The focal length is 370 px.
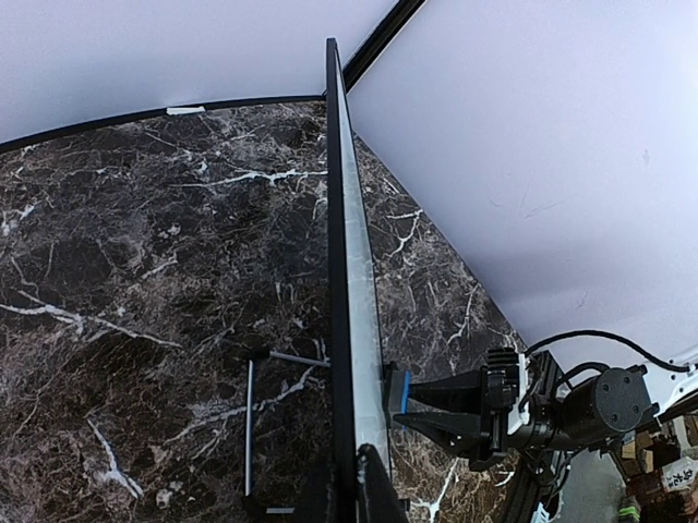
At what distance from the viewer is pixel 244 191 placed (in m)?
0.451

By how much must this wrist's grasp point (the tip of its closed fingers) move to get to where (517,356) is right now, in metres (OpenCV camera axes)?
(0.130, 0.016, 0.160)

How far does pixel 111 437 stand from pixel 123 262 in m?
0.160

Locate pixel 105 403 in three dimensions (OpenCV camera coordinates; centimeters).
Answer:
(-18.4, 11.1, 24.0)

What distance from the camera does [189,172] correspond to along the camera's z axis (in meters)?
0.413

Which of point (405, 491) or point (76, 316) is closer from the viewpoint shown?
point (76, 316)

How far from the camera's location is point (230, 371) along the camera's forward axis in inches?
12.65

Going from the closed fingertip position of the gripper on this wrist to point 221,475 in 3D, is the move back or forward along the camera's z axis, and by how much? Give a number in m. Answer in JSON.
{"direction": "forward", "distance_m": 0.171}

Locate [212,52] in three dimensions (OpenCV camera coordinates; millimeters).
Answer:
(-176, -290, 441)

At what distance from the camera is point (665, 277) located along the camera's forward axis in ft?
1.695

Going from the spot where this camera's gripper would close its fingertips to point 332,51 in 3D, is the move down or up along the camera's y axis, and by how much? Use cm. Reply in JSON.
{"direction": "up", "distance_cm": 18.6}

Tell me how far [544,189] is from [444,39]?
1.115 ft

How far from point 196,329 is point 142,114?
299 millimetres

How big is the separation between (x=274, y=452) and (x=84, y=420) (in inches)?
6.49

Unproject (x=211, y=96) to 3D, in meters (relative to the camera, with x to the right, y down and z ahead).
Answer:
(-0.199, -0.258, 0.518)

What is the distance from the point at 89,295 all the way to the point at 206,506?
20.2 cm

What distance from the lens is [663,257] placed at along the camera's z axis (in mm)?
510

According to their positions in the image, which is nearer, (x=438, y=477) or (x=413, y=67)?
(x=438, y=477)

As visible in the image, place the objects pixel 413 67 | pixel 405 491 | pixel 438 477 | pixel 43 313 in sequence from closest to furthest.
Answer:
pixel 43 313, pixel 405 491, pixel 438 477, pixel 413 67

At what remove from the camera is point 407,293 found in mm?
529

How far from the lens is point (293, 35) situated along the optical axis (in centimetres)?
52.2

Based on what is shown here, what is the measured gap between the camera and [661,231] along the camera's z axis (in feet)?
1.641

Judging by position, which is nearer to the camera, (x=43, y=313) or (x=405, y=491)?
(x=43, y=313)

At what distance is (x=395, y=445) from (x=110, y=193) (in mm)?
408

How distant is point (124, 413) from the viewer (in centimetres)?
24.6

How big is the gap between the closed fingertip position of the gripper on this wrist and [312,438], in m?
0.264

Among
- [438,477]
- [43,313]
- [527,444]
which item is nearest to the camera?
[43,313]
